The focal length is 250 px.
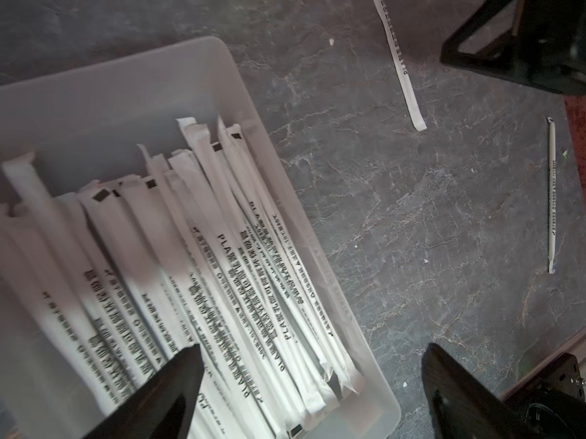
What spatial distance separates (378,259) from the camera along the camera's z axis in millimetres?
258

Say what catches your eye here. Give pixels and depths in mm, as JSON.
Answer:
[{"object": "straws", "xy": [227, 285], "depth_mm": 202}]

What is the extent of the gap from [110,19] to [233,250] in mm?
191

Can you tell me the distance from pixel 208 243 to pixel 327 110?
0.169 m

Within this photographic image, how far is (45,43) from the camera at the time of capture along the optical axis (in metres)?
0.185

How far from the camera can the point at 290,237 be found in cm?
22.8

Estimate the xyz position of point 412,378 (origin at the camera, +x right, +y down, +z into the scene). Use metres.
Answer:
(0.130, 0.162, 0.260)

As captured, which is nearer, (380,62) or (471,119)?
(380,62)

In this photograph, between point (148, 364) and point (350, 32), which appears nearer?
point (148, 364)

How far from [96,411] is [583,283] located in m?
0.655

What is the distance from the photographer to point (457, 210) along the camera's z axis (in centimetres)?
30.0

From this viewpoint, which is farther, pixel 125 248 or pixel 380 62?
pixel 380 62

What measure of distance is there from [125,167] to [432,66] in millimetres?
358

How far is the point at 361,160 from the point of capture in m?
0.260

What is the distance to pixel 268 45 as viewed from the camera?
23.7 cm

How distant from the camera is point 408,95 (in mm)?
287

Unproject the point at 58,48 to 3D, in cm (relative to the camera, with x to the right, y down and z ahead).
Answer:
(-16.7, -11.4, 18.7)

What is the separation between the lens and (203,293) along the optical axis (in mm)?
194
